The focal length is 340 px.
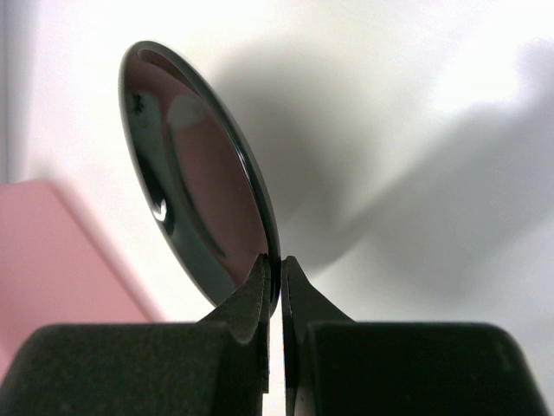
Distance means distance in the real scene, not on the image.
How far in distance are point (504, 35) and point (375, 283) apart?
15.3 cm

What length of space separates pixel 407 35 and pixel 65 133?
42.3cm

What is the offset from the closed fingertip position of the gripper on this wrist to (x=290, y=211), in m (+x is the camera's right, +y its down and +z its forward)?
(0.008, -0.022, 0.103)

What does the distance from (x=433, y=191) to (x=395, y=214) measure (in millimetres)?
26

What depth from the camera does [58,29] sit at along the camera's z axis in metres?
0.366

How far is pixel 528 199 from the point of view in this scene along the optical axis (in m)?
0.163

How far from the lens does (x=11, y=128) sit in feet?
1.709

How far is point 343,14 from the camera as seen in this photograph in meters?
0.188

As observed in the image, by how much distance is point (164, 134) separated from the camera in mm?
207

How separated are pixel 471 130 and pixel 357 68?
0.229 feet

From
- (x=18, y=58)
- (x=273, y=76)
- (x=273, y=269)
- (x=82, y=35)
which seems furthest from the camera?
(x=18, y=58)

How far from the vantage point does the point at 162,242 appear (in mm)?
361

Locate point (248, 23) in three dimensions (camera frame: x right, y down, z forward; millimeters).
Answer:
(-24, -126, 226)

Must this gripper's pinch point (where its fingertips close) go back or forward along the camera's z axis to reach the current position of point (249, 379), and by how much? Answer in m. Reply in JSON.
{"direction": "back", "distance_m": 0.094}

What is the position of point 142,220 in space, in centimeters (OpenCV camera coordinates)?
(-15.5, 0.9, 37.3)

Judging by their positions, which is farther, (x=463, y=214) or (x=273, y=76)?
(x=273, y=76)

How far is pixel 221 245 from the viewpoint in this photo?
212mm

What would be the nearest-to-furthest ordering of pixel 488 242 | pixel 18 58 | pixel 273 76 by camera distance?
1. pixel 488 242
2. pixel 273 76
3. pixel 18 58

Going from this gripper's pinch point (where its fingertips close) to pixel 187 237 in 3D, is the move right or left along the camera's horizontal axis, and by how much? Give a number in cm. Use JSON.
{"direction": "left", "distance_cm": 6.2}

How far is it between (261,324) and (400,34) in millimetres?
166

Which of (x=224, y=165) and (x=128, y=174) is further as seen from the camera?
(x=128, y=174)

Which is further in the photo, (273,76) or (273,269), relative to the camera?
(273,76)

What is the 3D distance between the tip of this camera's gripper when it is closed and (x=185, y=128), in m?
0.095

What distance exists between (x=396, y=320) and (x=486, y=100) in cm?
14.1

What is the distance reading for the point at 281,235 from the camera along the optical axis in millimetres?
261

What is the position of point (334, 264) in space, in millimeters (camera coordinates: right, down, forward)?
(36, 37, 242)

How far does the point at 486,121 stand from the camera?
0.164 metres
